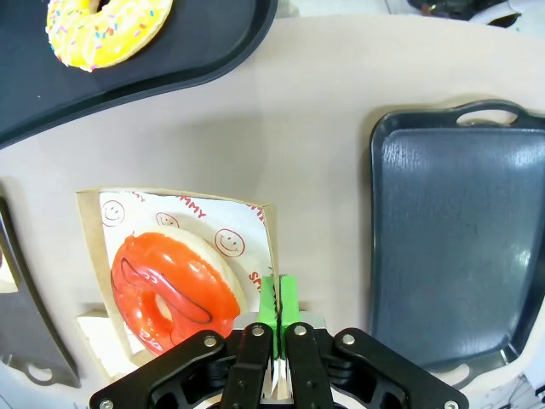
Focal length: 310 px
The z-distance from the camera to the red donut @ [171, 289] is 14.1 cm.
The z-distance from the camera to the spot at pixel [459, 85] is 24.9 cm.
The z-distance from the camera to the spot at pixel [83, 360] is 41.8 cm.
